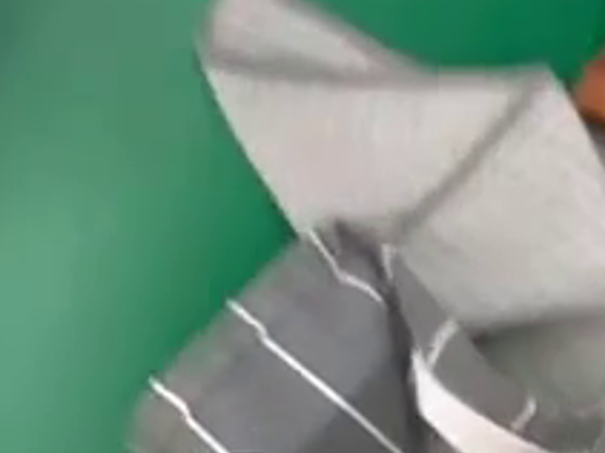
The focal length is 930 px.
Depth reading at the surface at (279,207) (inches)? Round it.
12in.
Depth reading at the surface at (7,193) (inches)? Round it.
12in.
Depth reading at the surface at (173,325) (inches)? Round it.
12in.
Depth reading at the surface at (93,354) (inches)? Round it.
12in.
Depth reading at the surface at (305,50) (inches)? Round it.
12in.
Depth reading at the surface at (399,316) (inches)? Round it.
10in.
